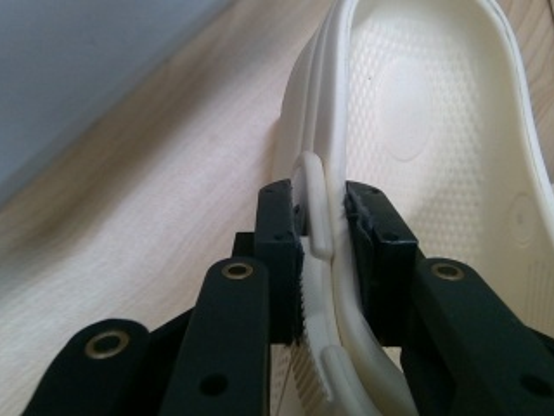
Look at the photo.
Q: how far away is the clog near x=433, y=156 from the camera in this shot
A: approx. 147 mm
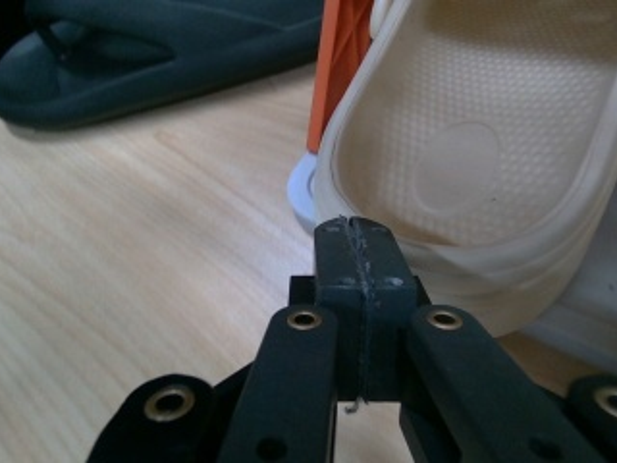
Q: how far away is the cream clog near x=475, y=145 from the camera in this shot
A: approx. 132 mm
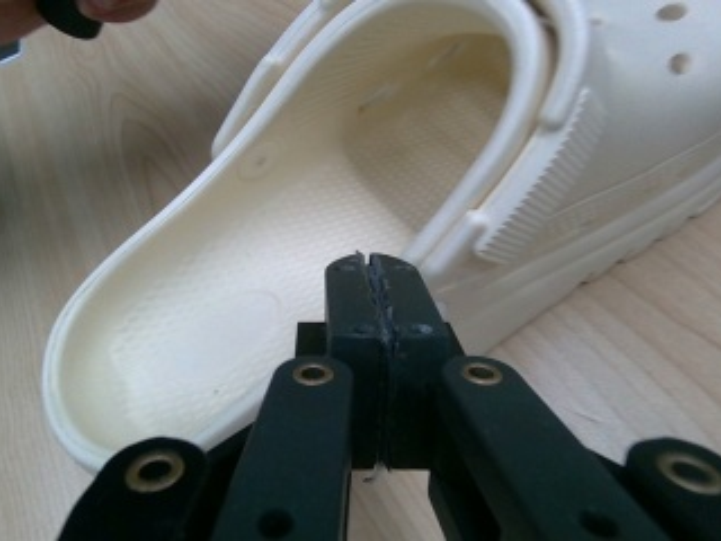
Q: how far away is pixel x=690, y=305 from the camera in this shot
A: approx. 163 mm
